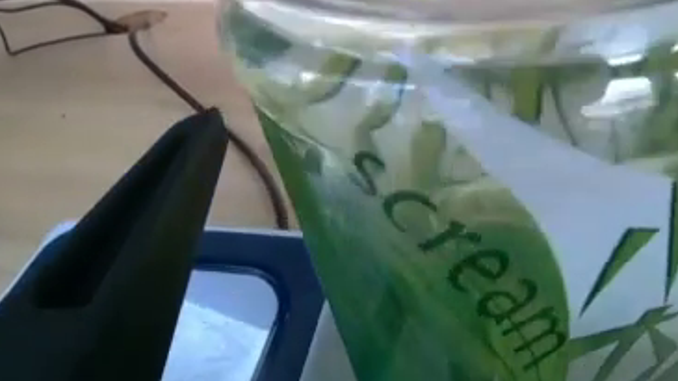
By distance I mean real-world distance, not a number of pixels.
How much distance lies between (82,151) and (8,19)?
0.869 ft

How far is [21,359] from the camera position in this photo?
74mm

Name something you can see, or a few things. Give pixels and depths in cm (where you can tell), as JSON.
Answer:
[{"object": "scanner box", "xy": [229, 328], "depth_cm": 15.2}, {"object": "green-label bottle", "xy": [515, 188]}]

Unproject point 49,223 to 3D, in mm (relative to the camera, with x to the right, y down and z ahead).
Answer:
(-138, 15, 314)

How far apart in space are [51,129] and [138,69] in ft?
0.25

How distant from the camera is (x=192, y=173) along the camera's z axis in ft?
0.35

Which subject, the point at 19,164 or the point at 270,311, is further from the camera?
the point at 19,164

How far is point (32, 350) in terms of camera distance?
7.5 centimetres

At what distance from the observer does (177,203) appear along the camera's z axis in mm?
99

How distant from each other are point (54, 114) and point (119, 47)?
9.2cm

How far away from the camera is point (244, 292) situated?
15.5 centimetres

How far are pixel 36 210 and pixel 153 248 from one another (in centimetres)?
26.5

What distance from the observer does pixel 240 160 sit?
0.32m

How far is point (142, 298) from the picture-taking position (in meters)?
0.09

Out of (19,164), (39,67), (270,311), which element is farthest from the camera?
(39,67)

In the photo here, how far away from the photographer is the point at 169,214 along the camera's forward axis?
0.316 feet

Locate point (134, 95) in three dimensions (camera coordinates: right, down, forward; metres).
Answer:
(-0.130, -0.062, 0.410)
